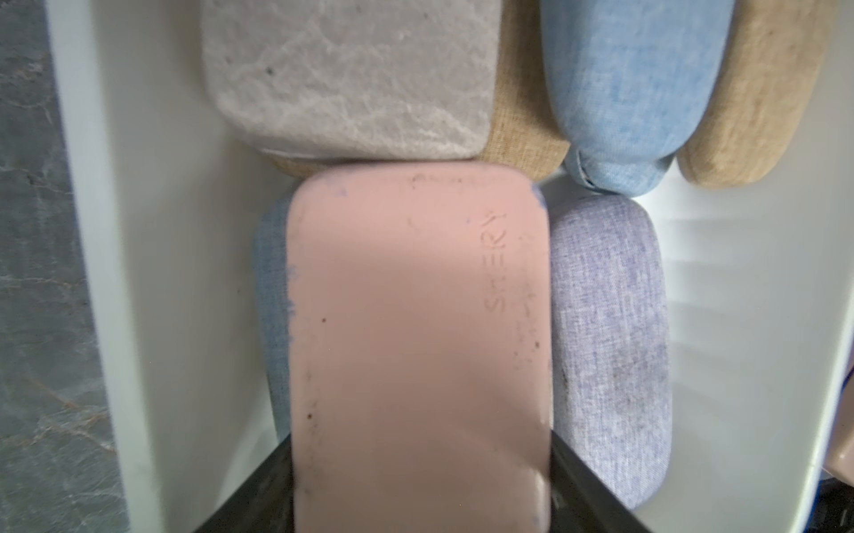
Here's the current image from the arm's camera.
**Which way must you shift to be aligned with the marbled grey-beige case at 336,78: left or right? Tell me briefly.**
Looks like left.

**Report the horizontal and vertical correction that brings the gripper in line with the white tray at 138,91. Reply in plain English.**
64 mm to the left and 91 mm up to line up with the white tray at 138,91.

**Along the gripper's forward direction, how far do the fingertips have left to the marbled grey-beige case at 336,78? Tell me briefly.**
Approximately 14 mm.

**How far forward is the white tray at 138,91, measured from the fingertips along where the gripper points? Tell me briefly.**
Around 14 mm forward.

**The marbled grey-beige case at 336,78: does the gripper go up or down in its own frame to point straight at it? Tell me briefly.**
Shift up.

